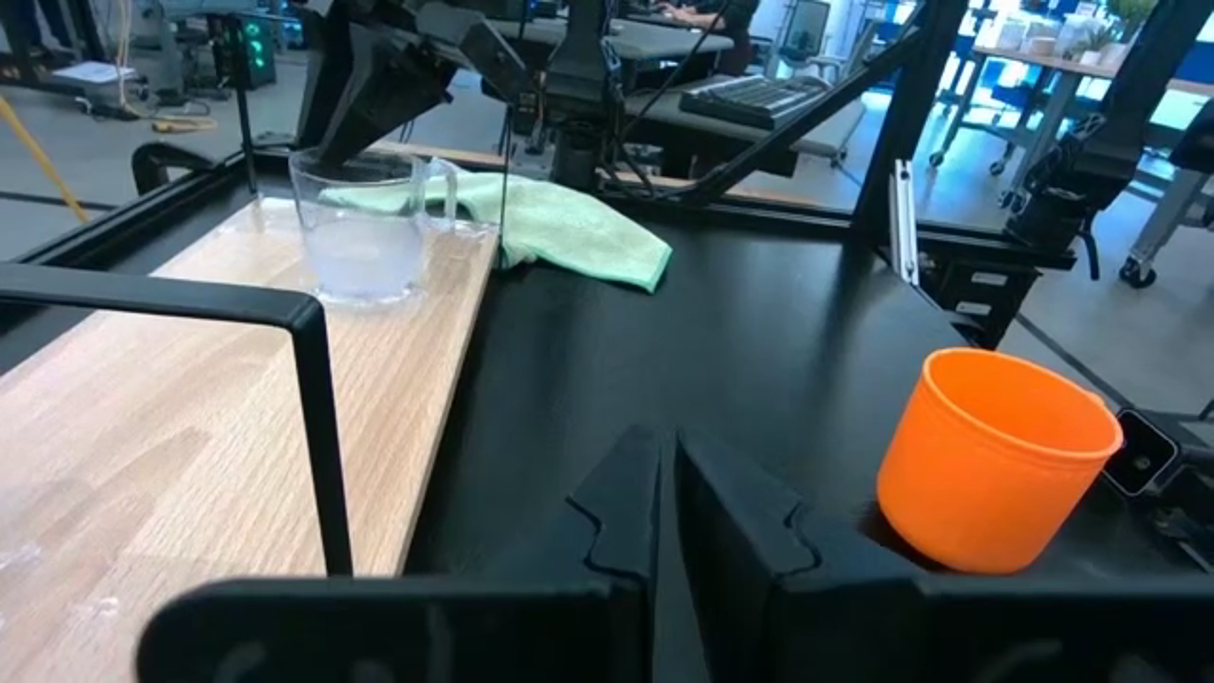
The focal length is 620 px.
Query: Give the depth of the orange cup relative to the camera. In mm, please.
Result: 263 millimetres
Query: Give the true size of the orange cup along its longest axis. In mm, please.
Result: 112 millimetres
